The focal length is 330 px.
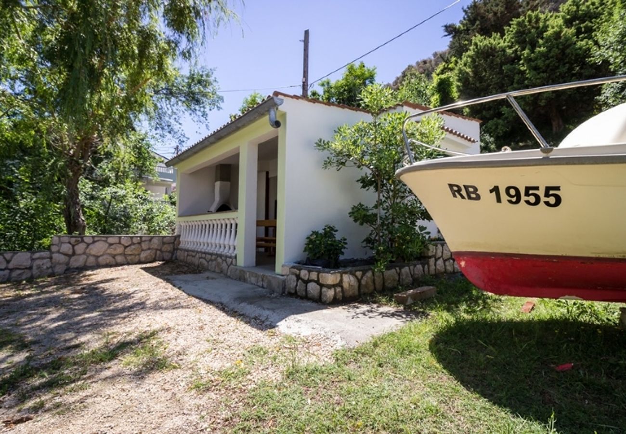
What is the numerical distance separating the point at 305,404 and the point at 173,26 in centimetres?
583

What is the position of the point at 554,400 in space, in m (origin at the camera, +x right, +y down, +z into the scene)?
(1.46, 1.10, 2.00)

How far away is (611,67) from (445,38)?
14.6m

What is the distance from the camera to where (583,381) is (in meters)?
2.18

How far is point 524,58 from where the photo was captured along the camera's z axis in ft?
52.7

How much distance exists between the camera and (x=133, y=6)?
487 centimetres

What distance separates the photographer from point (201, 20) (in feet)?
17.8

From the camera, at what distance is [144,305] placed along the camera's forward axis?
4.53m

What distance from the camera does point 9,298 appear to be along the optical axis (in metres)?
5.03

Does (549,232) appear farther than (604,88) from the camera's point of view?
No

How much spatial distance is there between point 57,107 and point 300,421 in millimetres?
5187

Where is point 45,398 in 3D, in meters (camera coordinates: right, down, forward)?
(-1.78, 1.21, 2.21)

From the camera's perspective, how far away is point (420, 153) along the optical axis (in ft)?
15.8

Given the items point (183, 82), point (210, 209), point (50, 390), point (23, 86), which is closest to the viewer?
point (50, 390)

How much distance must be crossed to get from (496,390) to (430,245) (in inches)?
140

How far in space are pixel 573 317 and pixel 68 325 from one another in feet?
17.4

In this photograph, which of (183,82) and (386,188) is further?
(183,82)

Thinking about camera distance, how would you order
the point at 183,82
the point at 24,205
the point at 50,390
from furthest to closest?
1. the point at 183,82
2. the point at 24,205
3. the point at 50,390

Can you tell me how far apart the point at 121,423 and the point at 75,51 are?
15.0 ft

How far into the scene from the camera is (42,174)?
329 inches

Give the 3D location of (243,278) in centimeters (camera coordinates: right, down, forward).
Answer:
(-121, 108, 577)

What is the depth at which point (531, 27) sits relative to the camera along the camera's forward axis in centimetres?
1655

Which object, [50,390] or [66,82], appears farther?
[66,82]
